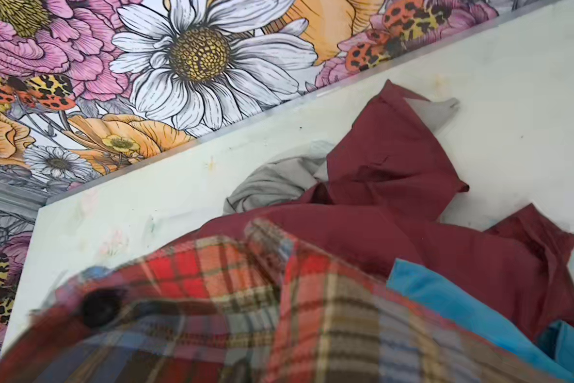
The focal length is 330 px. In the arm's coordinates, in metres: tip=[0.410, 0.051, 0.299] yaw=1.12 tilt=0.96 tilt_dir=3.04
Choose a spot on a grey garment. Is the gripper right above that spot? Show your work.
Grey garment: at (282, 179)
Spot straight below the gripper: (427, 350)
Gap right in the picture ≈ -0.158 m
Gap up in the picture ≈ 0.199 m
Picture right, in the arm's axes = (cos(yaw), sin(yaw)) = (cos(1.12), sin(1.12)) = (0.436, 0.900)
Picture up, in the arm's axes = (-sin(yaw), cos(yaw)) = (-0.900, 0.436)
Move = gap right × picture right + gap up × picture up = -0.158 × (0.436, 0.900) + 0.199 × (-0.900, 0.436) = (-0.248, -0.055) m
New position = tip + move = (0.410, 0.051) + (-0.248, -0.055) = (0.162, -0.004) m
Length of the move = √((-0.248)² + (-0.055)²) = 0.254 m
Lined up (within 0.02 m)? 0.254 ≥ 0.02, so no
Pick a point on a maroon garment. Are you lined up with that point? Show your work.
Maroon garment: at (405, 199)
Spot straight below the gripper: (427, 350)
Gap right in the picture ≈ 0.000 m
Gap up in the picture ≈ 0.148 m
Picture right, in the arm's axes = (cos(yaw), sin(yaw)) = (cos(1.12), sin(1.12)) = (0.436, 0.900)
Picture up, in the arm's axes = (-sin(yaw), cos(yaw)) = (-0.900, 0.436)
Move = gap right × picture right + gap up × picture up = 0.000 × (0.436, 0.900) + 0.148 × (-0.900, 0.436) = (-0.133, 0.065) m
New position = tip + move = (0.410, 0.051) + (-0.133, 0.065) = (0.277, 0.116) m
Length of the move = √((-0.133)² + 0.065²) = 0.148 m
Lined up (within 0.02 m)? 0.148 ≥ 0.02, so no
